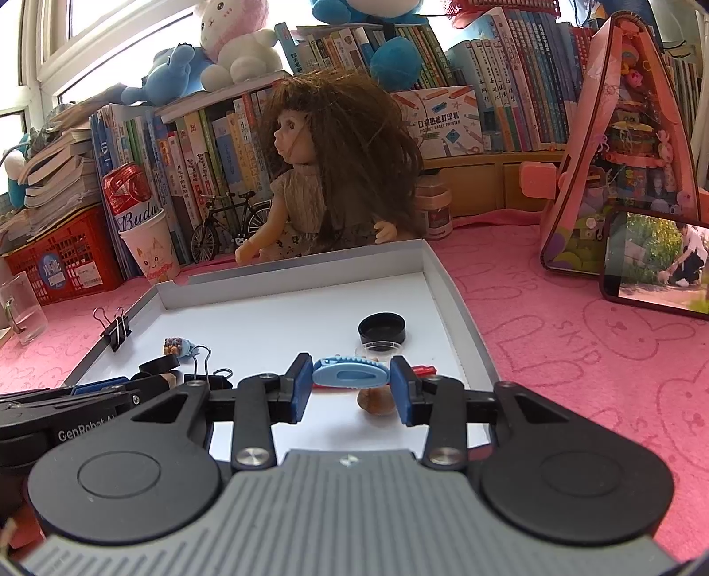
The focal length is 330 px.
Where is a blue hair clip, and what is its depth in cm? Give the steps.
Position in the image: (338, 371)
Endpoints: (350, 388), (352, 356)
Size in the image = √((352 - 350)² + (388 - 356)²) = 32 px
Physical size ≈ 1.3 cm
Distance from the camera = focal length × physical size / size in the image = 330 × 1.3 / 32 = 13.4 cm
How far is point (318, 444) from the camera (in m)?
0.17
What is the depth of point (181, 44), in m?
0.37
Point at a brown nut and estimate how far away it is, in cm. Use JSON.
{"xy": [375, 401], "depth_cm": 17.2}
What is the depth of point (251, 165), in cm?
45.7
